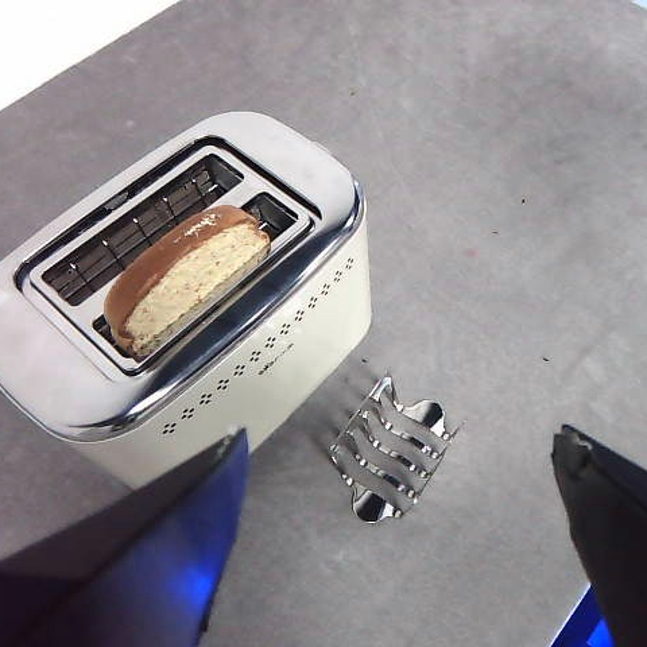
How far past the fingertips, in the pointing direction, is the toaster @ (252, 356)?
About 247 millimetres along the axis.

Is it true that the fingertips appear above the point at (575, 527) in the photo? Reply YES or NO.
YES.

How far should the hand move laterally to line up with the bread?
114 millimetres to the left or so.

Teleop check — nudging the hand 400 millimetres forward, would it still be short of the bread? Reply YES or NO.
NO

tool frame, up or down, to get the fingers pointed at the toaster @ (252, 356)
It's down.

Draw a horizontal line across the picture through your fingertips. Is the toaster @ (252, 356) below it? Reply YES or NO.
NO.

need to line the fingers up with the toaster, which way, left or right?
Going by the photo, left.

